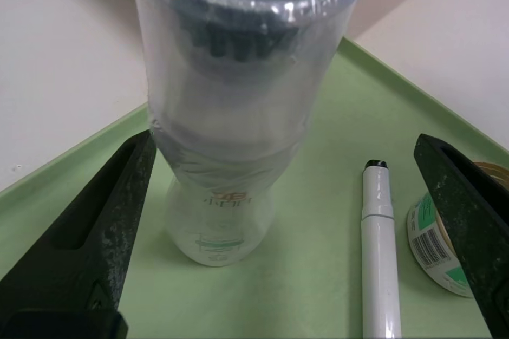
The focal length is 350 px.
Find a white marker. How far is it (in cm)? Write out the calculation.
Location: (379, 255)
Opposite edges: (361, 250), (395, 249)
Apparent size = √((395 − 361)² + (250 − 249)²) = 34 px
True size ≈ 1.7 cm
Depth = focal length × true size / apparent size = 350 × 1.7 / 34 = 17.5 cm
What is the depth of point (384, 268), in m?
0.17
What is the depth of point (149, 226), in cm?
18.2
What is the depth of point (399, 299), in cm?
17.8
